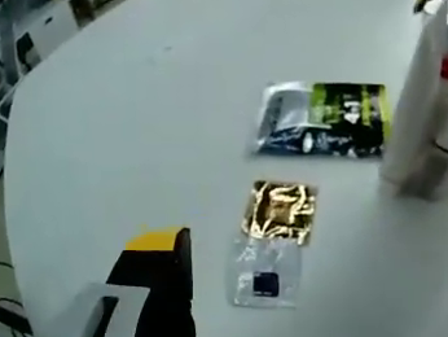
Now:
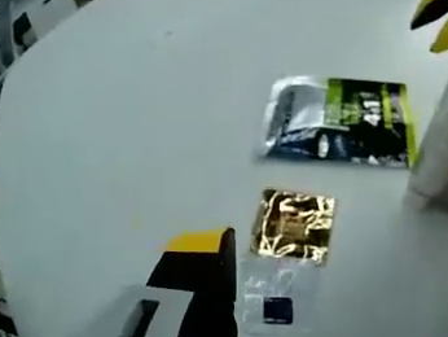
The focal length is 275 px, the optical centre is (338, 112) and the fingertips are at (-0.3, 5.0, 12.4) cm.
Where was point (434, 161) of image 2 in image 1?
[396, 149]
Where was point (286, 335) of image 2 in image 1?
[273, 307]
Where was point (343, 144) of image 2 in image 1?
[325, 140]
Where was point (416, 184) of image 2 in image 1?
[383, 171]
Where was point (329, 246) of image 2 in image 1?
[311, 228]
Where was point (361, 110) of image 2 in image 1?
[342, 110]
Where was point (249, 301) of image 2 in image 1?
[241, 277]
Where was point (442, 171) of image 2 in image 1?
[404, 158]
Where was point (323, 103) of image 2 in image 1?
[308, 105]
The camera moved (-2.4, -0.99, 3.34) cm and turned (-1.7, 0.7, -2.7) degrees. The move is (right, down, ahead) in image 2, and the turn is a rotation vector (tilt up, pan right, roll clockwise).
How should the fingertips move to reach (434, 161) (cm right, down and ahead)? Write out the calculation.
Same point in image 1: (396, 149)
Lens distortion: too large to triangulate
Depth: about 16.9 cm
Right of the camera: about 6.2 cm
Down from the camera: about 3.2 cm
Offset = (right, down, depth) - fingertips = (6.2, 3.2, 16.9) - (-0.3, 5.0, 12.4) = (6.5, -1.8, 4.5) cm
Between the fingers? no
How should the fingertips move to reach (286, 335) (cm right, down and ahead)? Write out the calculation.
Same point in image 1: (273, 307)
Lens distortion: too large to triangulate
Depth: about 14.7 cm
Right of the camera: about -3.7 cm
Down from the camera: about 16.1 cm
Offset = (right, down, depth) - fingertips = (-3.7, 16.1, 14.7) - (-0.3, 5.0, 12.4) = (-3.4, 11.1, 2.3) cm
Between the fingers? no
